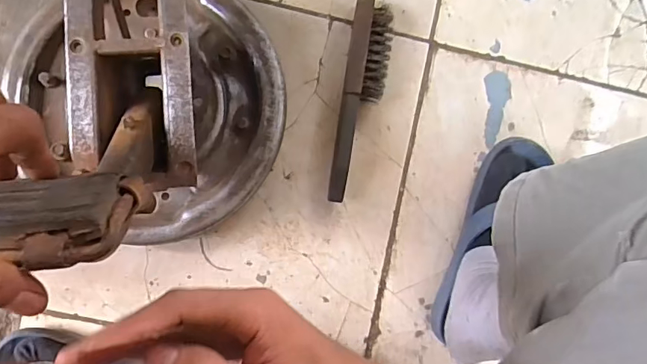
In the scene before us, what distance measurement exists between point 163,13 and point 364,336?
0.413 m

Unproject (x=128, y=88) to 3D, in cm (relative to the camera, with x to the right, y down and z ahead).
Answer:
(-19.1, -9.1, 46.3)

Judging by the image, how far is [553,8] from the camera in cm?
60.3

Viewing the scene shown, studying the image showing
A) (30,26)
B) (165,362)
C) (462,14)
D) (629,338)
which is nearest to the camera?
(165,362)

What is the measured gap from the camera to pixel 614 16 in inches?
24.00

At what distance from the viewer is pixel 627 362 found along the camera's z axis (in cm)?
26.0

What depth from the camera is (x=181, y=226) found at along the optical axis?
1.664ft

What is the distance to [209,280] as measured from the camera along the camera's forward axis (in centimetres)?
55.5

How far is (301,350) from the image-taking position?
0.764 feet

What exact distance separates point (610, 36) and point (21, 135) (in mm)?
649

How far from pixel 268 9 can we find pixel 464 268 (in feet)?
1.198

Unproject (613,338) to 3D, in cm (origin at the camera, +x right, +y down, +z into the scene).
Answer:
(15.0, 8.1, 26.5)

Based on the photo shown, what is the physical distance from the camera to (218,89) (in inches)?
21.03

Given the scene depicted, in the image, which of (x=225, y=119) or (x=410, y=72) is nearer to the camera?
(x=225, y=119)

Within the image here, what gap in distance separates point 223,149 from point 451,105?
0.277 m

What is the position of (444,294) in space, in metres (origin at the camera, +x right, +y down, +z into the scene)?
(0.138, 0.129, 0.569)

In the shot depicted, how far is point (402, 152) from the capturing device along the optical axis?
23.15 inches

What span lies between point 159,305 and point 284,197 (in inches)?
14.12

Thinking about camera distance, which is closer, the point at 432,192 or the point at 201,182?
the point at 201,182

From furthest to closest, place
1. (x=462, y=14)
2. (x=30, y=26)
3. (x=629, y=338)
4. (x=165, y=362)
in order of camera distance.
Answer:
(x=462, y=14) > (x=30, y=26) > (x=629, y=338) > (x=165, y=362)

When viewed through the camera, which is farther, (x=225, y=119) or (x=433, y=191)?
(x=433, y=191)

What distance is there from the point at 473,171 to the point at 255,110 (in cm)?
26.9

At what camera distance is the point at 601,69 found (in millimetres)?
609
